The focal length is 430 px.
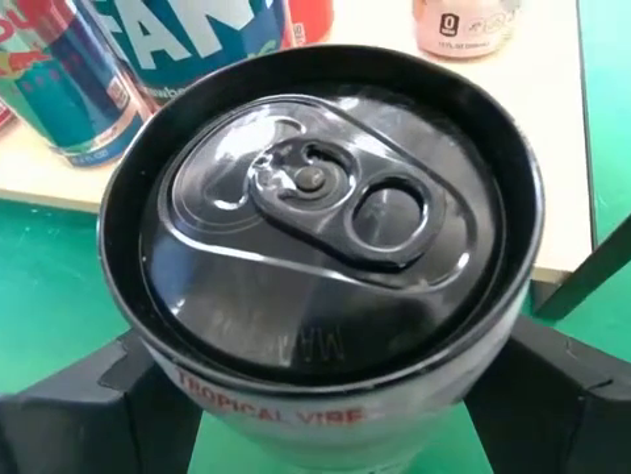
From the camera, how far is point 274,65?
88mm

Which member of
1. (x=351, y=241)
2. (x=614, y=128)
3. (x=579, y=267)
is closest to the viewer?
(x=351, y=241)

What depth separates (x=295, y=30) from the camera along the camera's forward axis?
0.719 feet

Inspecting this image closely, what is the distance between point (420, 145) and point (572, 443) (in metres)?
0.052

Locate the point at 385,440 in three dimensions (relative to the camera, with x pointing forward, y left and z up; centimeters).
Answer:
(7.1, -1.2, -3.4)

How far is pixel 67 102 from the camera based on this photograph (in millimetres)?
182

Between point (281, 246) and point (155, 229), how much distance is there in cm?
2.5

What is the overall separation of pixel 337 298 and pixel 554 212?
5.70 inches

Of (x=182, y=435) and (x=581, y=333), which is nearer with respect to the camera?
(x=182, y=435)

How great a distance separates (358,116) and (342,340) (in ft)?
0.142

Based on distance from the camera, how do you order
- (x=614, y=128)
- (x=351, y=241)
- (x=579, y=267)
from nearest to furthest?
(x=351, y=241)
(x=579, y=267)
(x=614, y=128)

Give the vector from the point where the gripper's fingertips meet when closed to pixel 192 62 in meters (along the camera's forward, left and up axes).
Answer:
(0.024, 0.046, 0.074)

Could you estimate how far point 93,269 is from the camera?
0.813ft

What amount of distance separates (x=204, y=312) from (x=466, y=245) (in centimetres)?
4.3

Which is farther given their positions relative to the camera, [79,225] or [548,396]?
[79,225]

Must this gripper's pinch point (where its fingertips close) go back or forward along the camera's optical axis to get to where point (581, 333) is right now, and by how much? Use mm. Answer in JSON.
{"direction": "forward", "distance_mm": 84}

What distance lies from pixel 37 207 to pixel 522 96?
0.980ft

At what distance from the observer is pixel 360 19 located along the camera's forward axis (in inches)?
9.88

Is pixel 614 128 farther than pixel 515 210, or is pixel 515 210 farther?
pixel 614 128

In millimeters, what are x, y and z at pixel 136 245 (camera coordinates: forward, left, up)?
(76, 32, -2)

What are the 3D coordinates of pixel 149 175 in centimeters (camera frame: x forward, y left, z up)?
(8.1, 3.2, 1.2)

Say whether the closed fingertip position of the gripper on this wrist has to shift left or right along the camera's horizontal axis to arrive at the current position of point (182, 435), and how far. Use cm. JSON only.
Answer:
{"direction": "left", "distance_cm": 3.2}

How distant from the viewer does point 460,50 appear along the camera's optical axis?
0.214 m

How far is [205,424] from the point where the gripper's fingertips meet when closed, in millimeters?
126

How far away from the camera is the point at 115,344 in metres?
0.071

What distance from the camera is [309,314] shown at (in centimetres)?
6.4

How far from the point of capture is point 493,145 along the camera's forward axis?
2.96 inches
